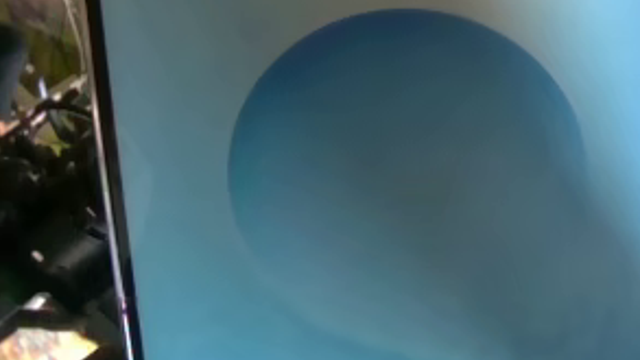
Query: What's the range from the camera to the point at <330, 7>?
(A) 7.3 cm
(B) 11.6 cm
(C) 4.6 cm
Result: A
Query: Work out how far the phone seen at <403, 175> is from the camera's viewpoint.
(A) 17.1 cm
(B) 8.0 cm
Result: B
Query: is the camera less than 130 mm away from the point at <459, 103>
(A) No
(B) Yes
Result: B
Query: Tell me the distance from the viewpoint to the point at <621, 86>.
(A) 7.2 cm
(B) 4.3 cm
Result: A
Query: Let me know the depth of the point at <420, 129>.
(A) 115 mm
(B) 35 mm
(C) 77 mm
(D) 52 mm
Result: C
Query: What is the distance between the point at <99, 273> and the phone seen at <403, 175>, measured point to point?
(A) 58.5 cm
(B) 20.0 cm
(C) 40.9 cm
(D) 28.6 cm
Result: C
